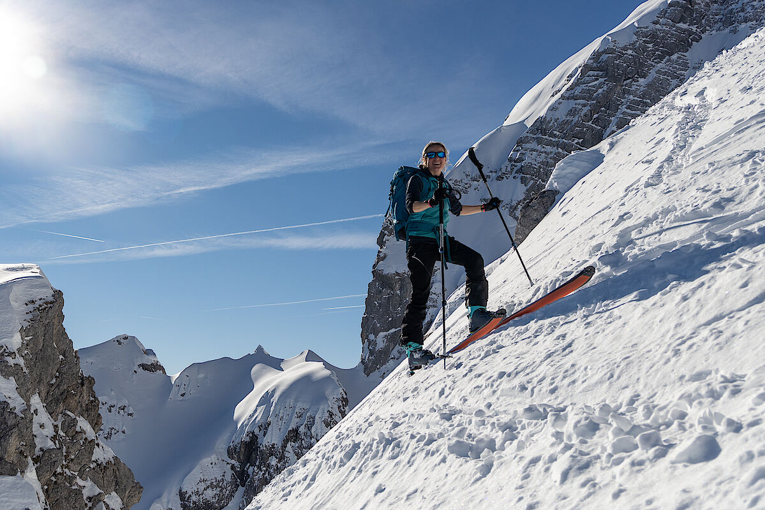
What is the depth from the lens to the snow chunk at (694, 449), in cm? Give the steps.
Edges: (670, 461), (720, 448)
Actual size across the view ≈ 22.8 cm
Size in the image = √((720 − 670)² + (461 − 448)²) = 52 px
Focal length ≈ 460 px
Distance from the camera = focal length × actual size ÷ size in the image = 460 × 22.8 ÷ 52 = 201.7 cm
